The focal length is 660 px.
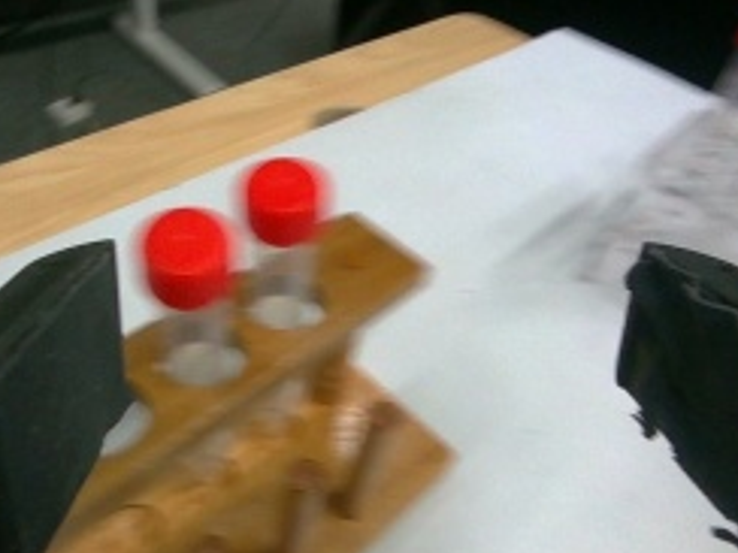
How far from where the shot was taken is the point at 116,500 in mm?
145

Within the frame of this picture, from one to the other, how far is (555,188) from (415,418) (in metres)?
0.211

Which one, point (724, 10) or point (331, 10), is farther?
point (331, 10)

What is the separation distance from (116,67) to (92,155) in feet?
4.476

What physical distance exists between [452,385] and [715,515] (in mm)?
108

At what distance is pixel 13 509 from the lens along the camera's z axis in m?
0.066

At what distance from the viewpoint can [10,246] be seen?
0.326 m

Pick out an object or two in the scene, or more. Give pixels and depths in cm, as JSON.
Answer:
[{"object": "wooden rack", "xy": [276, 424], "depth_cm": 23.2}]

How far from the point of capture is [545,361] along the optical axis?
0.306m

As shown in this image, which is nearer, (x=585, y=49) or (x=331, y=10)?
(x=585, y=49)

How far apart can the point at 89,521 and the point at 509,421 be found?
0.594 feet

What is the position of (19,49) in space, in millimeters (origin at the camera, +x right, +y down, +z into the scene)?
(-899, -585, 1599)

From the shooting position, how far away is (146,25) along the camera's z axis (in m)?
1.644

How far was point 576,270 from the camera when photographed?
354mm

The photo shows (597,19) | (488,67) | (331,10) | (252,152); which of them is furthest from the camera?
(331,10)

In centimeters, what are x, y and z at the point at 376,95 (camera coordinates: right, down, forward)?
(0.5, -13.7, 49.4)

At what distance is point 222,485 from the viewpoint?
0.218 metres

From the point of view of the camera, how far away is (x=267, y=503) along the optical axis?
0.218 metres
